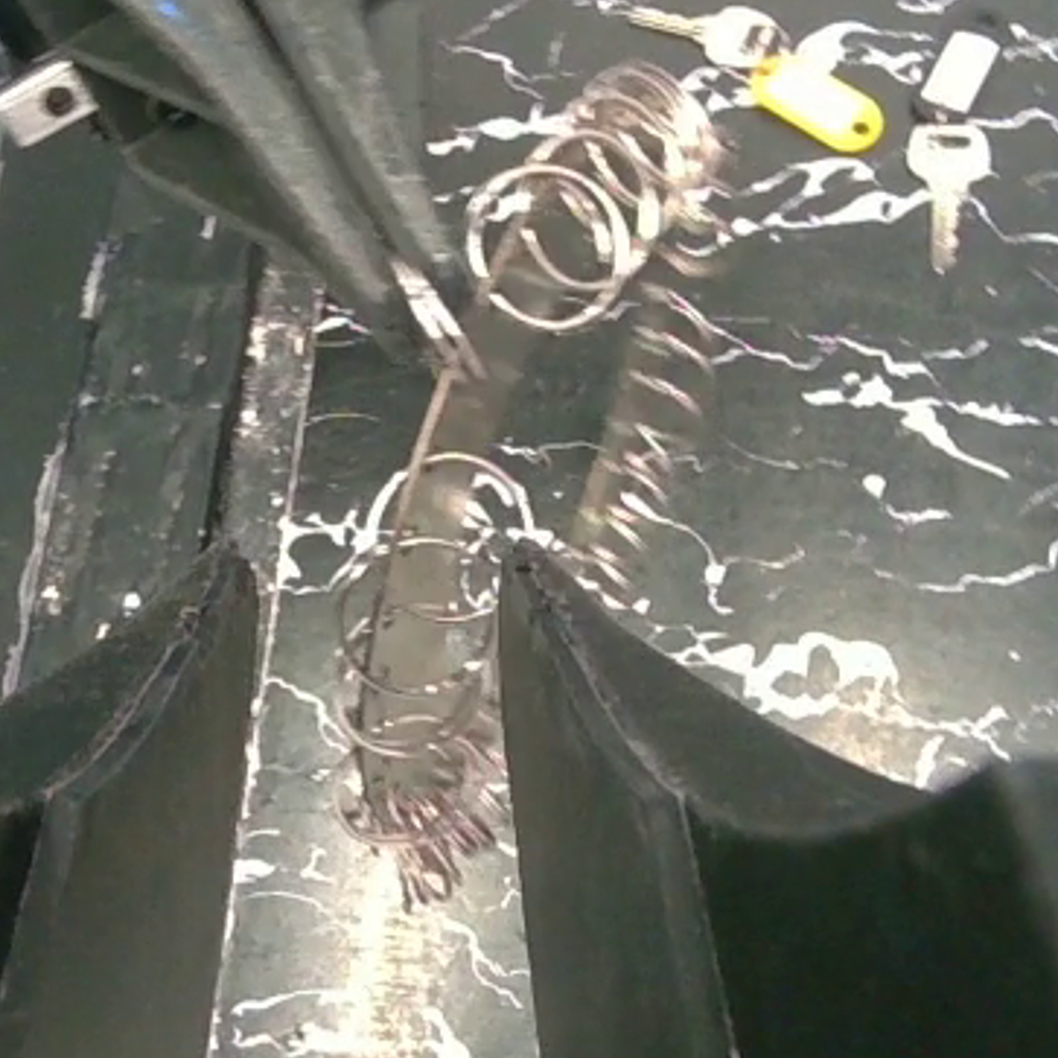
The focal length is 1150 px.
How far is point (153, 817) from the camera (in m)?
0.082
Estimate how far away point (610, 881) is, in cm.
7.4
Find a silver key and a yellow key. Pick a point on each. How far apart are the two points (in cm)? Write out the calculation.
Silver key: pixel (951, 155), depth ≈ 38.8 cm
Yellow key: pixel (797, 88), depth ≈ 40.5 cm
Difference in the image plane ≈ 5.4 cm
Depth difference = 40.5 − 38.8 = 1.7 cm
Straight-line distance = √(difference in the image plane² + depth difference²) = √(5.4² + 1.7²) = 5.7 cm
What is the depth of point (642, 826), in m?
0.066
